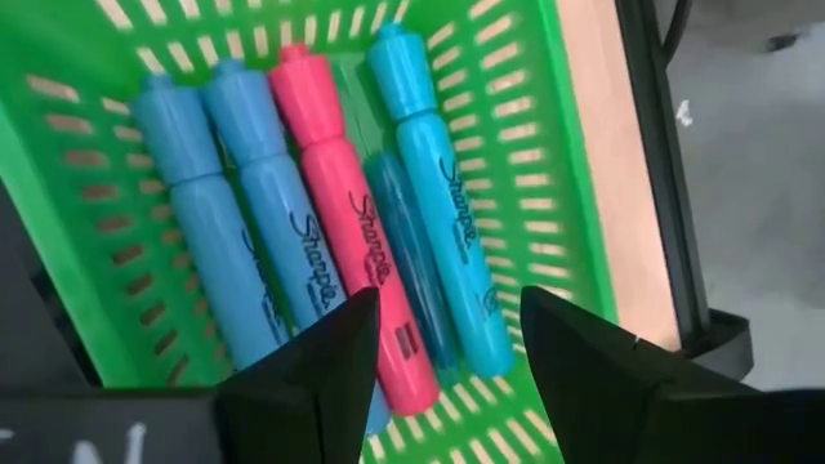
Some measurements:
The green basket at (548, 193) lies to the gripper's right.
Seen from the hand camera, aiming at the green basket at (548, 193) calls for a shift up.
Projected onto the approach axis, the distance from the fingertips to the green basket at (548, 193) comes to 1.6cm.
